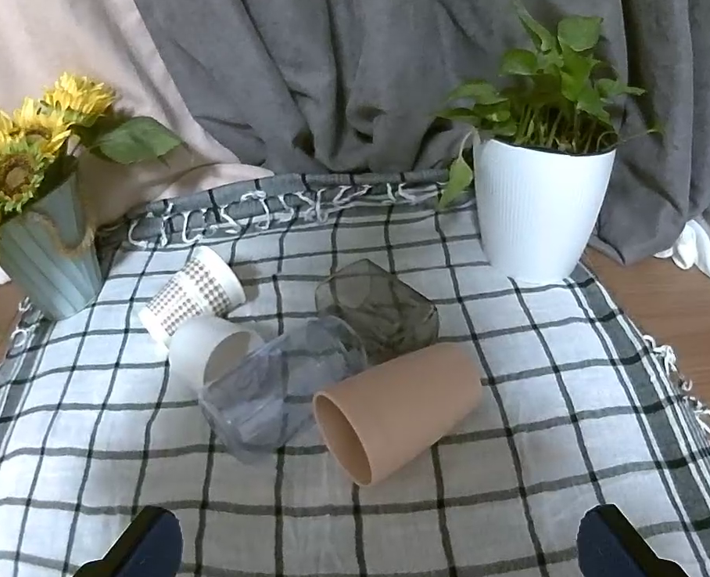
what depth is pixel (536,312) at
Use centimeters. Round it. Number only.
45

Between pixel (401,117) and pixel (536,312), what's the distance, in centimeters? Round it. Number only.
26

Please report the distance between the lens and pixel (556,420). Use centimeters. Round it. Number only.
35

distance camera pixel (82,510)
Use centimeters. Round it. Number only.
32

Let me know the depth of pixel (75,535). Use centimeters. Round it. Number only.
31

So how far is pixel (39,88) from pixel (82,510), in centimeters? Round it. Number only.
51

